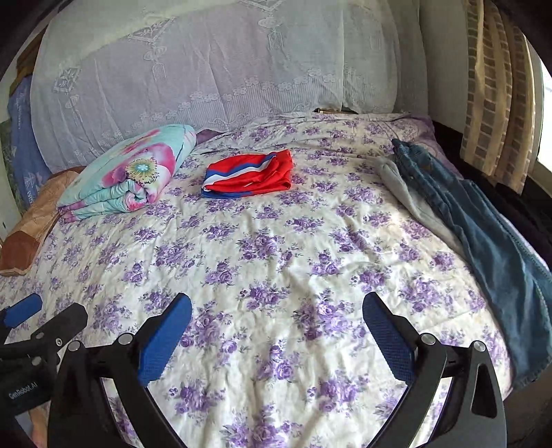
### Depth of point column 296, row 341 from the viewer?
A: 138 mm
B: 565 mm
C: 353 mm
D: 221 mm
D: 221 mm

### Depth of point column 403, row 302 from the viewer?
A: 445 mm
B: 247 mm
B: 247 mm

### Depth of point column 433, row 235 from the viewer?
A: 193 mm
B: 1040 mm
C: 593 mm
D: 338 mm
D: 338 mm

### Depth of point column 321, row 141 from the viewer?
A: 322 mm
B: 162 mm
C: 639 mm
C: 639 mm

### Depth of point column 372, row 134 from the viewer?
A: 325 mm
B: 167 mm
C: 86 mm
D: 633 mm
D: 633 mm

### Depth of point column 451, row 285 from the viewer?
A: 157 mm
B: 250 mm
B: 250 mm

### What is the distance between point column 296, row 341 and point column 372, row 134, measured point to point?
A: 1400 mm
B: 701 mm
B: 701 mm

